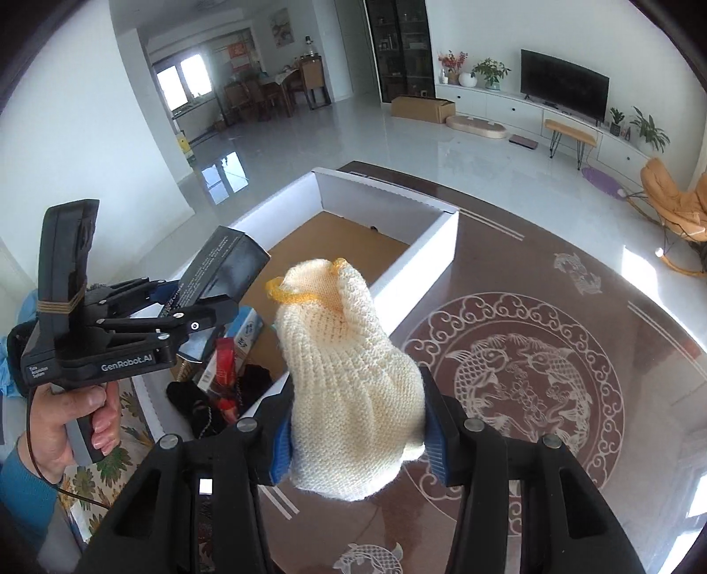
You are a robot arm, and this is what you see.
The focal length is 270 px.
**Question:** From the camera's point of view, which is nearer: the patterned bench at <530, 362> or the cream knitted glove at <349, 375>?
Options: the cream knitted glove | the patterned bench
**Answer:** the cream knitted glove

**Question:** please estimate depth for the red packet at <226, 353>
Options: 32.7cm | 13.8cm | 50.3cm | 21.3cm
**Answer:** 32.7cm

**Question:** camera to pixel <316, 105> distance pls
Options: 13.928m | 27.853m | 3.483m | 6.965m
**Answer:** 3.483m

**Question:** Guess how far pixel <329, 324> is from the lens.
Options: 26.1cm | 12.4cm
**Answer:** 12.4cm

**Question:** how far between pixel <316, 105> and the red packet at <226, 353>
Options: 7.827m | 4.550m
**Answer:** 4.550m

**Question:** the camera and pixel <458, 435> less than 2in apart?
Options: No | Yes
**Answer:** No

